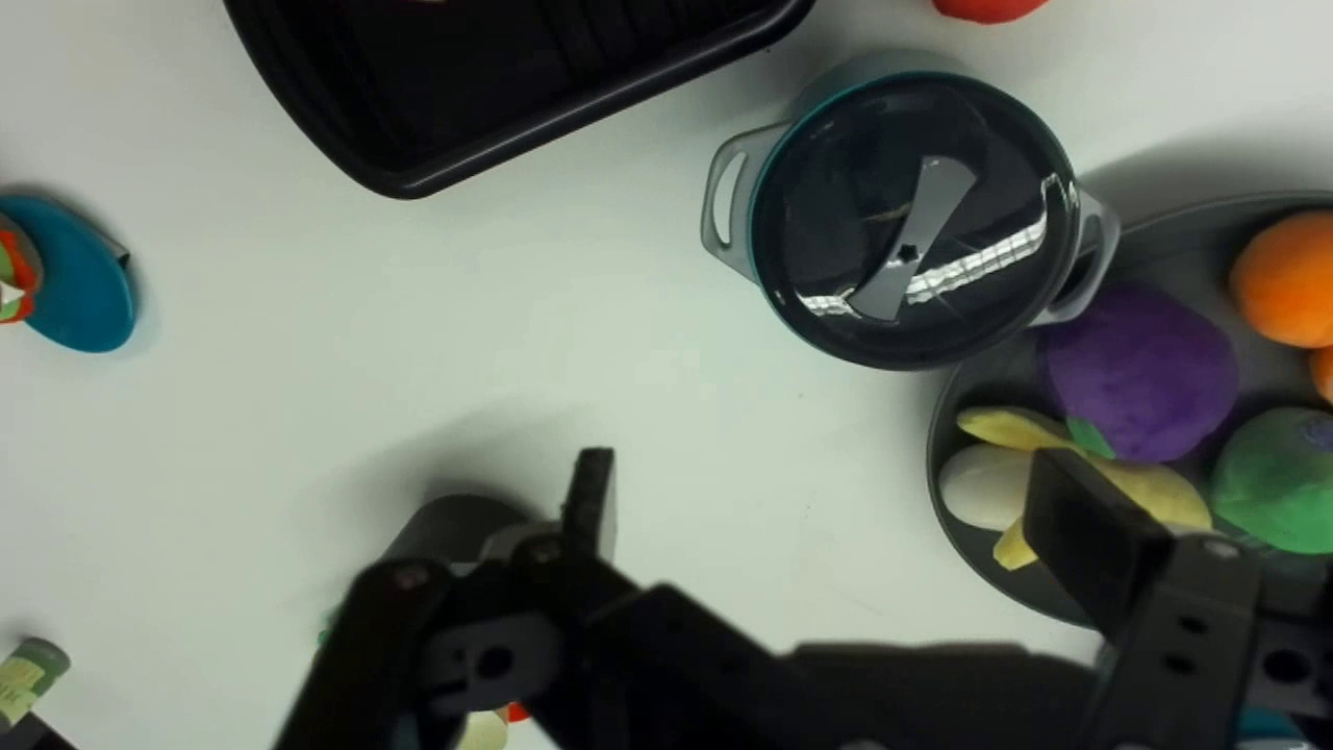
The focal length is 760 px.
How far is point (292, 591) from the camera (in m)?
0.582
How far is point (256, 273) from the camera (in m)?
0.437
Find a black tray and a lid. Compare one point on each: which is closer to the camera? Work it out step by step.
Black tray: pixel (428, 86), depth ≈ 36.7 cm
Lid: pixel (913, 232), depth ≈ 26.6 cm
Compare the depths: 26.6 < 36.7
Answer: lid
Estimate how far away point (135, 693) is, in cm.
69.1
